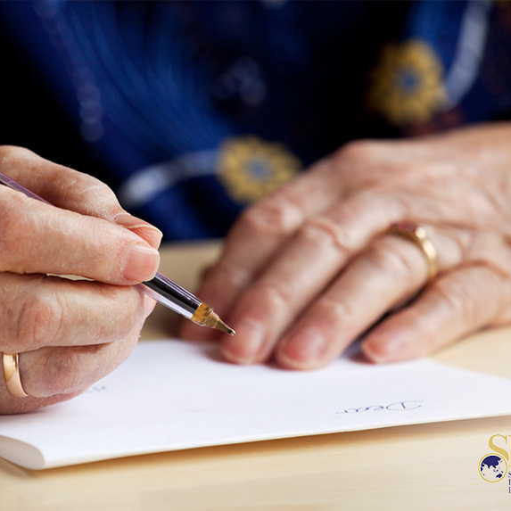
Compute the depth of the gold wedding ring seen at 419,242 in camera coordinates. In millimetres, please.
380 mm
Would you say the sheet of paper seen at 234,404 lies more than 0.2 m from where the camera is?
yep
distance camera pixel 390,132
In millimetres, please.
553 mm
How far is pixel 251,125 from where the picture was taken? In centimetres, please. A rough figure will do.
53 cm
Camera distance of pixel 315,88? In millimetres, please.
546 mm
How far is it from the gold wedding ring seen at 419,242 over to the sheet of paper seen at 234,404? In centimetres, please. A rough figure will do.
12 cm
